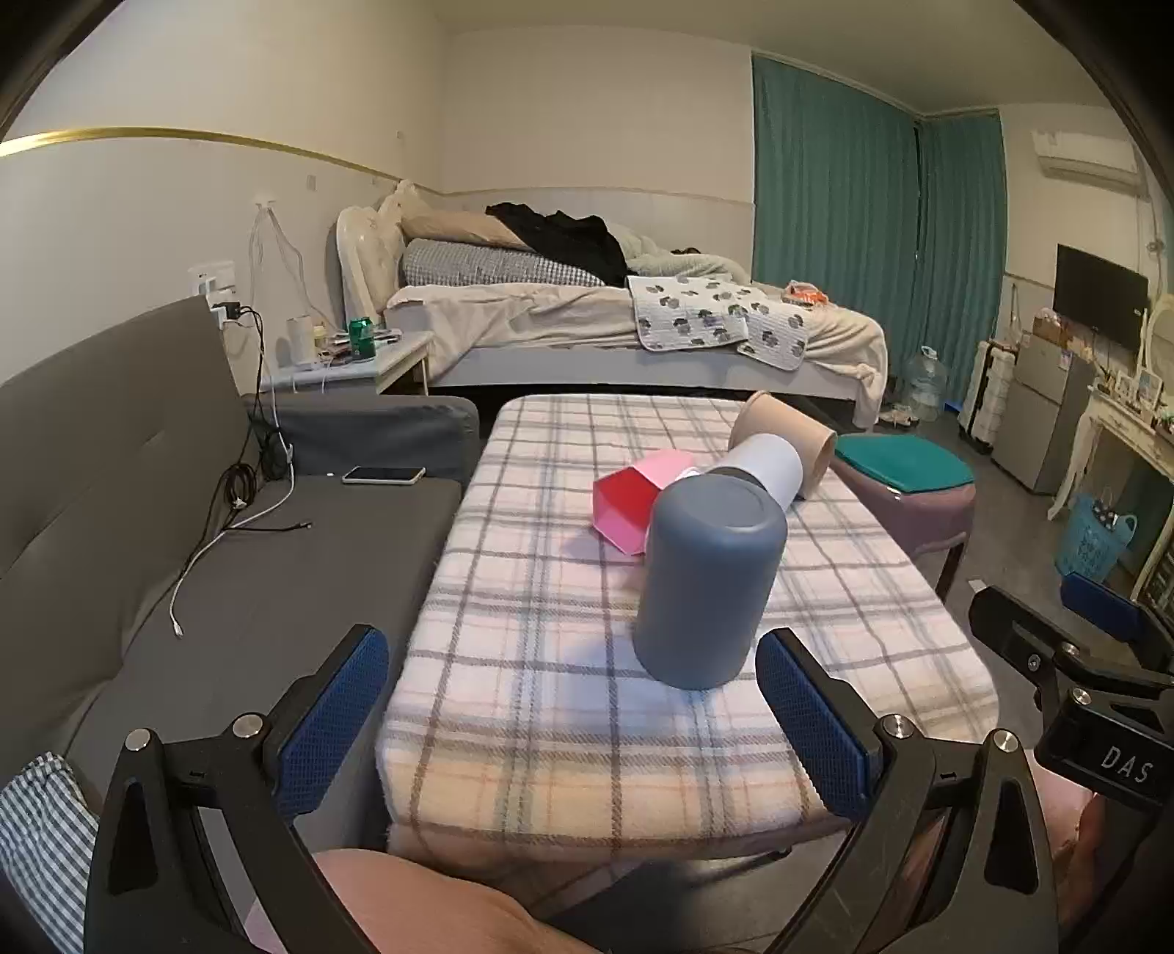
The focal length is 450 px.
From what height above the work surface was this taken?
20.6 cm.

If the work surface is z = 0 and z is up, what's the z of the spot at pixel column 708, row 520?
10.0 cm.

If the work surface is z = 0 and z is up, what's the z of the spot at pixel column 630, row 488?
5.2 cm.

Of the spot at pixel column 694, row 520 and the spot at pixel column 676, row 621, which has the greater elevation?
The spot at pixel column 694, row 520.

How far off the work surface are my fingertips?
10.8 cm.

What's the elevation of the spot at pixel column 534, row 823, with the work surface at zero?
0.0 cm.

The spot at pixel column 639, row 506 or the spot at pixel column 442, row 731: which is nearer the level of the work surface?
The spot at pixel column 442, row 731.

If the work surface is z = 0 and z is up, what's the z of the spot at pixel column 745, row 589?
7.2 cm.

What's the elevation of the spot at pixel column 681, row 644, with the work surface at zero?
3.4 cm.

